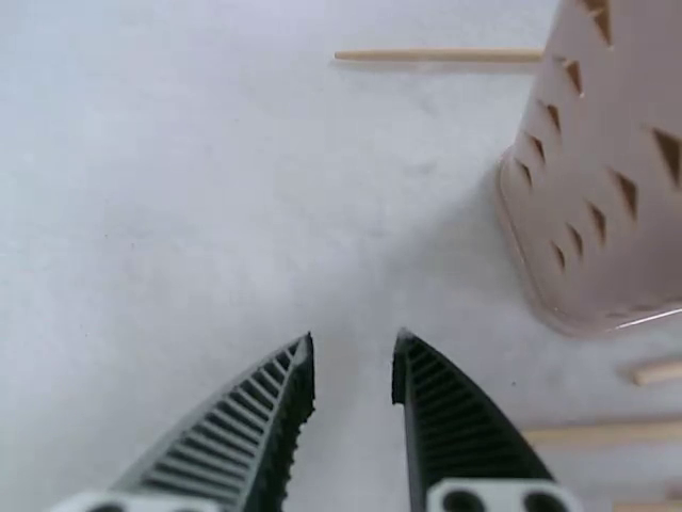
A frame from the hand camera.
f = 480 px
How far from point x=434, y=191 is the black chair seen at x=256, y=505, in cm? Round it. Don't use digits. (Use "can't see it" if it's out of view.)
can't see it

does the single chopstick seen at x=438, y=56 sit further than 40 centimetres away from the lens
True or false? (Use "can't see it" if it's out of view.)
False.

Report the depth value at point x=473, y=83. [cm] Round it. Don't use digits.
Nineteen centimetres.

